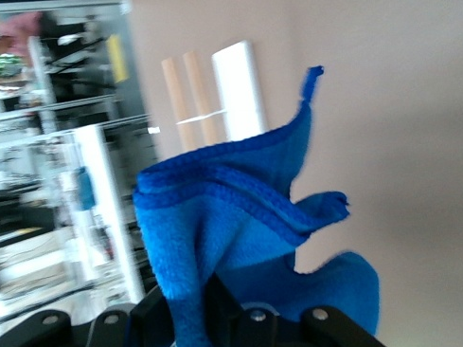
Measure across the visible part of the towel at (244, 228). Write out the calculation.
True size ≈ 8.1 cm
Opposite edges: (148, 257), (346, 199)
Size in the image = √((346 − 148)² + (257 − 199)²) = 206 px
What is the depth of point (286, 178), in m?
0.14
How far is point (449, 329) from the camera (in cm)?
47.1
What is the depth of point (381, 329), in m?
0.57
